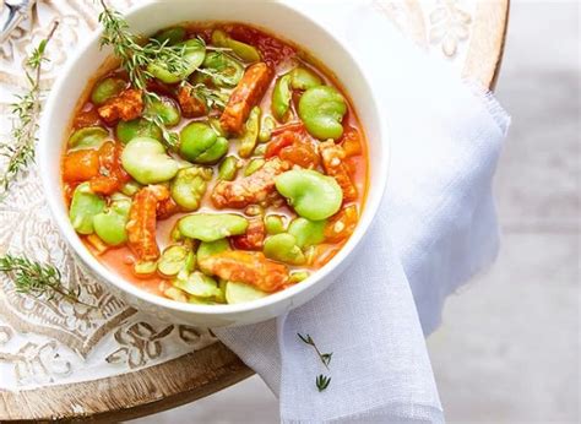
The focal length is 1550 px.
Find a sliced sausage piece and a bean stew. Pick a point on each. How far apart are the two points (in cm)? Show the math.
Sliced sausage piece: pixel (246, 268), depth ≈ 58.0 cm
Bean stew: pixel (216, 168), depth ≈ 60.7 cm
Offset in the image plane ≈ 4.0 cm
Depth offset = 60.7 - 58.0 = 2.7 cm
Distance = √(offset in the image plane² + depth offset²) = √(4.0² + 2.7²) = 4.8 cm
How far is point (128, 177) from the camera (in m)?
0.602
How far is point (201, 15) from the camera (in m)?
0.623
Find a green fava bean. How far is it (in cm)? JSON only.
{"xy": [212, 226], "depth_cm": 58.8}
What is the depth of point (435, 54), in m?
0.663
